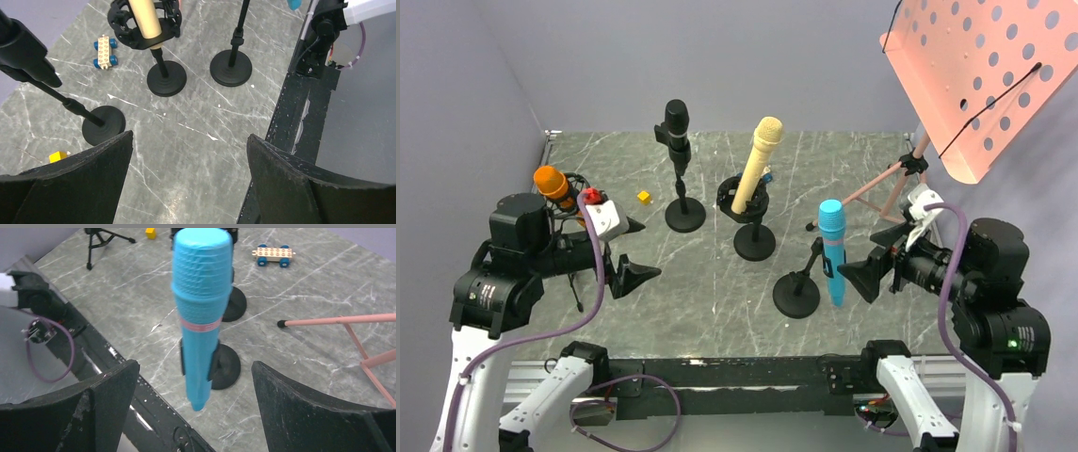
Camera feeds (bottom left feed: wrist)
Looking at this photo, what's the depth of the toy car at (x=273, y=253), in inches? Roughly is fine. Approximately 23 in
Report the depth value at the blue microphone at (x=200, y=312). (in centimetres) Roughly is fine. Approximately 15 cm
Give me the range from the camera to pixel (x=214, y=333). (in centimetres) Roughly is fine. Approximately 18 cm
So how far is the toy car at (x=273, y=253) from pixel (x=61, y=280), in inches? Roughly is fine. Approximately 26 in
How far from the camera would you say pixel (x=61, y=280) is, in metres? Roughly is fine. Approximately 0.65 m
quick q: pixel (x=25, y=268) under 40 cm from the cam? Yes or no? No
